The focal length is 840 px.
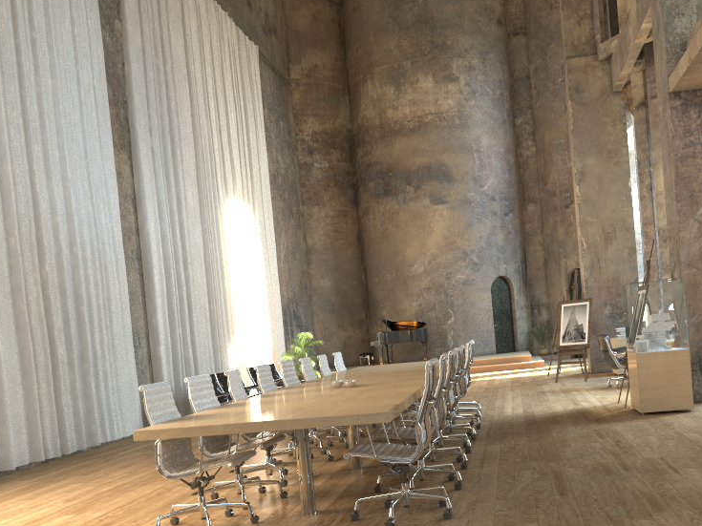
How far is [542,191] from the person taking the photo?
25.8 meters

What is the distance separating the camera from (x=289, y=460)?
8525 millimetres

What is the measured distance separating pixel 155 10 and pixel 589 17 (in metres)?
8.65

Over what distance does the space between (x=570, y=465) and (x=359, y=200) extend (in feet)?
66.7

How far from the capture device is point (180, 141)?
15.9m

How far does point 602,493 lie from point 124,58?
11.3 m

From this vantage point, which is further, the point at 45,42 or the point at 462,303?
the point at 462,303

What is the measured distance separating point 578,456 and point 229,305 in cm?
1122

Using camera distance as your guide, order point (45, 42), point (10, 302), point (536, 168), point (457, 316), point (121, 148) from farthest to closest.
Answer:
1. point (536, 168)
2. point (457, 316)
3. point (121, 148)
4. point (45, 42)
5. point (10, 302)

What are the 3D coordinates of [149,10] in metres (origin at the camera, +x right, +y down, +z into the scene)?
(-3.47, -4.30, 15.27)

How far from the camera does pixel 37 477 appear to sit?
903 centimetres

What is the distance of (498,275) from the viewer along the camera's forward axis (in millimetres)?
24670

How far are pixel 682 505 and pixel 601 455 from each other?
6.84 feet

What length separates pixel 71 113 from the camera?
1193 centimetres

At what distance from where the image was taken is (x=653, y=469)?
6.20m

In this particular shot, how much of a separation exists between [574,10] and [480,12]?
25.7ft

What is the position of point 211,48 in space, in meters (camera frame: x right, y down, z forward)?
(-2.91, -4.44, 18.36)

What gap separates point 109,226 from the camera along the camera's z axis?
41.2 feet

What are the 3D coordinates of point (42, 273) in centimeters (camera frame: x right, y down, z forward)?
(-385, 14, 1064)

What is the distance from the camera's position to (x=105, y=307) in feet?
39.5

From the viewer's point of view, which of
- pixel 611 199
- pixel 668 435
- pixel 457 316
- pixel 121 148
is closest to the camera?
pixel 668 435

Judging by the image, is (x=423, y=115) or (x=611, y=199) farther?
(x=423, y=115)

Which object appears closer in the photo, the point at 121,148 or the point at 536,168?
the point at 121,148
